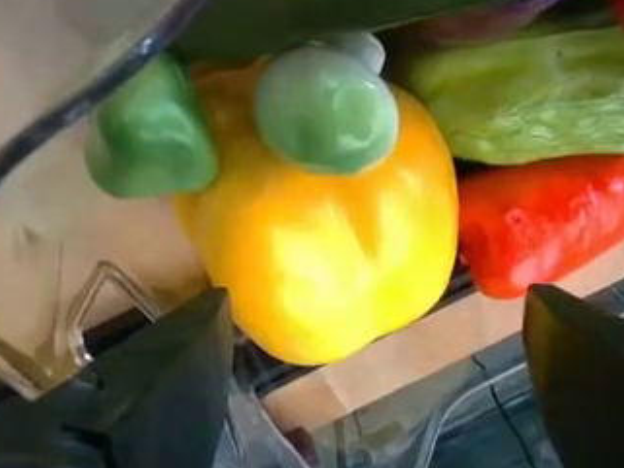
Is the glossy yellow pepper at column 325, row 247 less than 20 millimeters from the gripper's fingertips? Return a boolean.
False
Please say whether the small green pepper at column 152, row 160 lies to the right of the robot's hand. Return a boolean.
False
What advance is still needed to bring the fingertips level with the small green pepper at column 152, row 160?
That'd be 16 millimeters.
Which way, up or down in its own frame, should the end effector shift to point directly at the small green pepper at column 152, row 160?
Move the gripper up.
